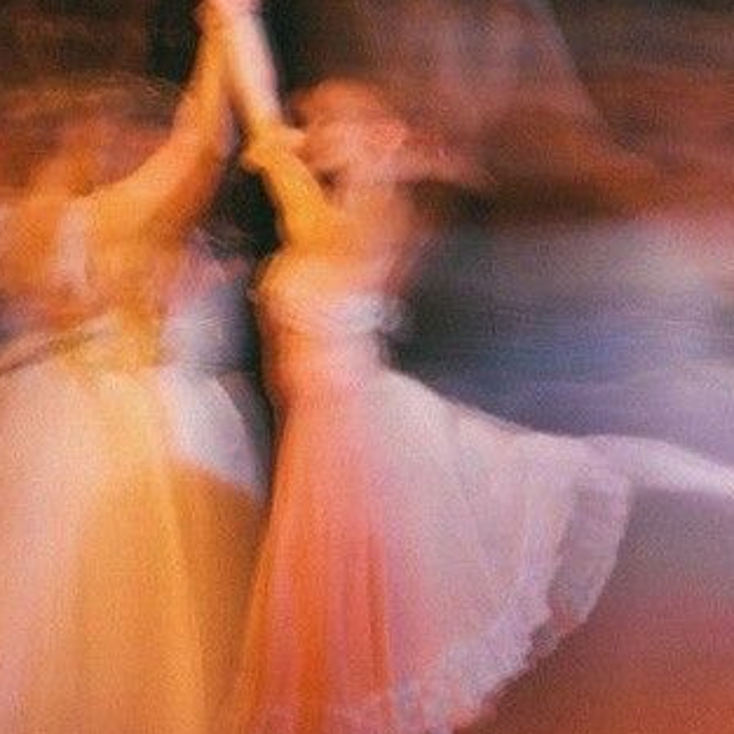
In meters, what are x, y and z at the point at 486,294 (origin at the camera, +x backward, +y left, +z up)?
(-7.34, -0.34, 0.21)

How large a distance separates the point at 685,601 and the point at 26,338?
7.53 ft

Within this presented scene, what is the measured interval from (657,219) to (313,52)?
143cm

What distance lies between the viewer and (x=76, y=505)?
19.3ft

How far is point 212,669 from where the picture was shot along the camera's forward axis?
5.88 meters

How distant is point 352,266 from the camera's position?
5.47 meters

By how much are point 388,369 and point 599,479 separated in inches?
20.2

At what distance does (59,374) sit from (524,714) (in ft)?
9.50

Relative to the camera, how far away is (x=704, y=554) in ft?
23.7

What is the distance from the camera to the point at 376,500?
17.7 ft

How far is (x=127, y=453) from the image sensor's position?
5.90 metres

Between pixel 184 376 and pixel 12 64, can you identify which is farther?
pixel 12 64

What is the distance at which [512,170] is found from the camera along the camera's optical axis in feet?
22.3

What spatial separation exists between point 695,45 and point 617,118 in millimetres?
270

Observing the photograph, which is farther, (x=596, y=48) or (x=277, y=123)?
(x=596, y=48)

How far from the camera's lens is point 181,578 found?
19.3ft

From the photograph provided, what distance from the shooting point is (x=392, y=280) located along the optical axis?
555 cm

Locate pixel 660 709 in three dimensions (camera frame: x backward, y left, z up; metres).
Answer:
(-8.05, -0.92, -1.07)

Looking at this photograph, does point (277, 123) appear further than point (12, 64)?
No

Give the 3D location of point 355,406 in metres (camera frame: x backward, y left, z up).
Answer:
(-5.44, 0.02, -0.08)

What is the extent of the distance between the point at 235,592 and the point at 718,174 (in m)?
1.65
